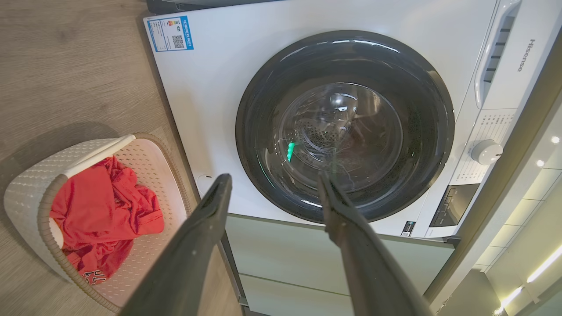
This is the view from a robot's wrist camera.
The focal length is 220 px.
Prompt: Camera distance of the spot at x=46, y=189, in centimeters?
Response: Maybe 24.6 cm.

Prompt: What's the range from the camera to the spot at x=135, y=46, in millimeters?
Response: Somewhere near 511 mm.

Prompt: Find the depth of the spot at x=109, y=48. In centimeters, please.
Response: Roughly 45.1 cm.

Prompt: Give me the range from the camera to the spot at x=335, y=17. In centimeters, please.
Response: Close to 39.2 cm.

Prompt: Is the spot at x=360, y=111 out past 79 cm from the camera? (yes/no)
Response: No.

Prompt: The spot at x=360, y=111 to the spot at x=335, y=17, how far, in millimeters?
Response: Just about 196 mm.

